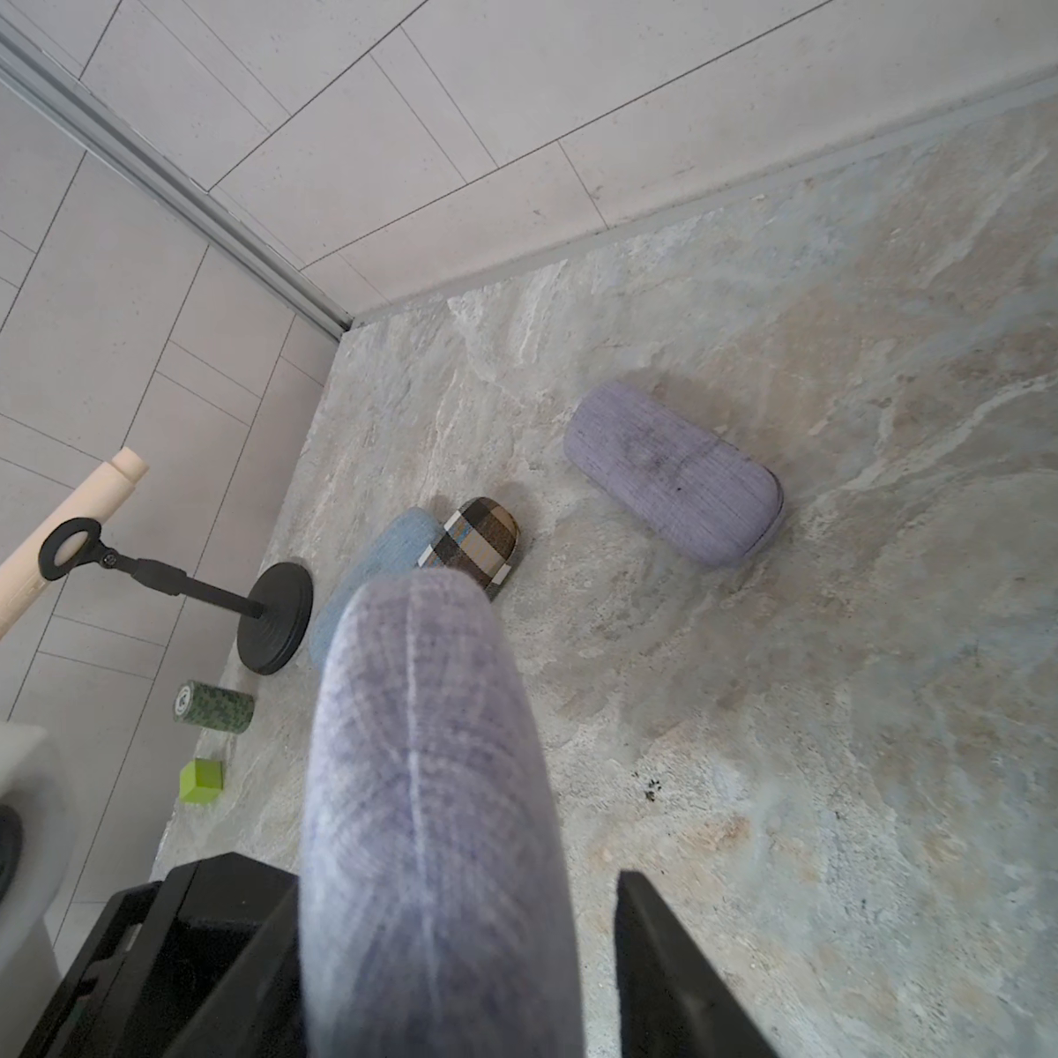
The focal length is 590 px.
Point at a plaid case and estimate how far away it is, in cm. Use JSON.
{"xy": [474, 545], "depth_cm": 44.5}
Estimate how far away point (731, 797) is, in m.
0.306
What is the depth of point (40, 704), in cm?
63.8
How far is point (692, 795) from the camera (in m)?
0.318
